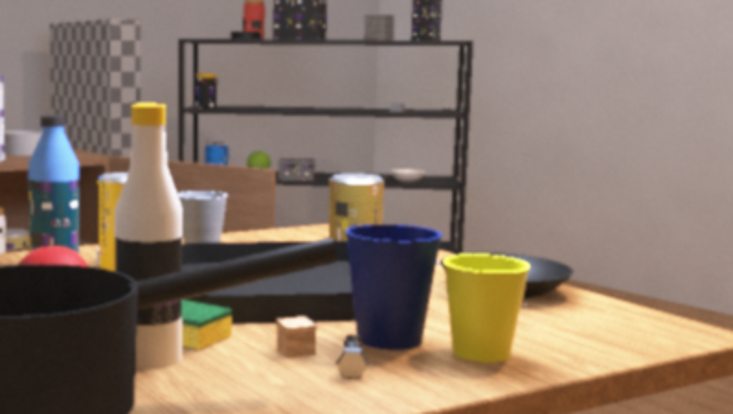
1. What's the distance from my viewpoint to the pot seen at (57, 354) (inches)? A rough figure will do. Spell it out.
Twenty-five inches.
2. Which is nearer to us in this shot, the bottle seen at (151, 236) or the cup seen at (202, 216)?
The bottle.
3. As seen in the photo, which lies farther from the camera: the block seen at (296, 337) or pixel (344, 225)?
Pixel (344, 225).
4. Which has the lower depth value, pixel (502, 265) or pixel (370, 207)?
Pixel (502, 265).
